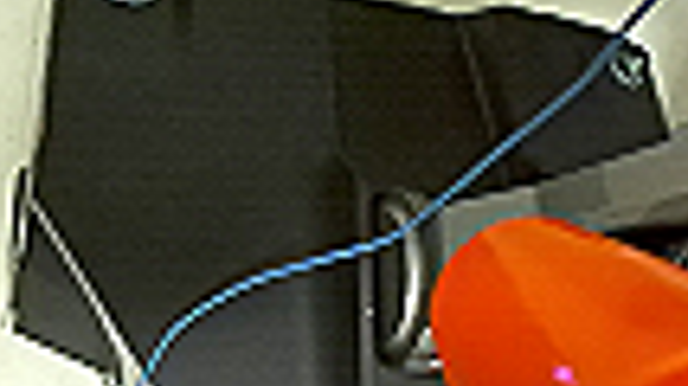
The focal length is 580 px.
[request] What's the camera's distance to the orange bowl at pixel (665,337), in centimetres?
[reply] 10.3 cm.
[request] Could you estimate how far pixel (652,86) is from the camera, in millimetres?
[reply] 676 mm.
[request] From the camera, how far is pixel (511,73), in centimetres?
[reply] 59.6 cm.
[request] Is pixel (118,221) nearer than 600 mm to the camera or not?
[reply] Yes.
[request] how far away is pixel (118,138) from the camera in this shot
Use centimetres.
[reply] 41.9 cm.
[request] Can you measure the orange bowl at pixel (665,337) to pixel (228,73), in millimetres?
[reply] 411 mm.
